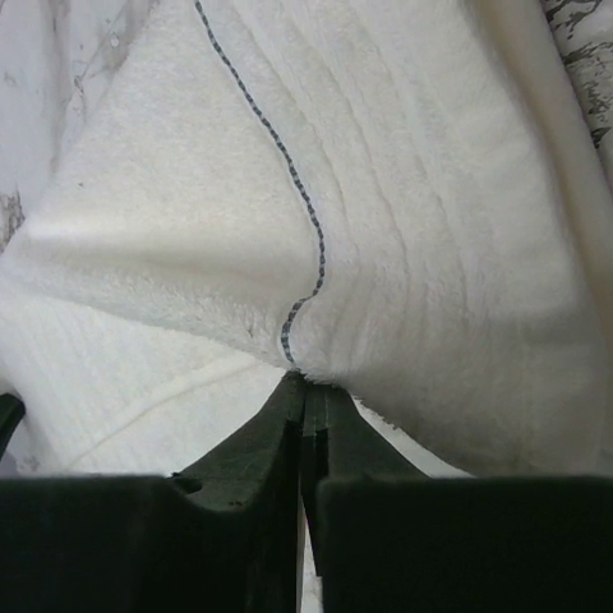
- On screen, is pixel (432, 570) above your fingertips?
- No.
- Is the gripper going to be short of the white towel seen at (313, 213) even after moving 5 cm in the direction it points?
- No.
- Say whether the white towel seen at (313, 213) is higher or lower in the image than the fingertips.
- Higher.
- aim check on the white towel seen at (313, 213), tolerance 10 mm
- No.
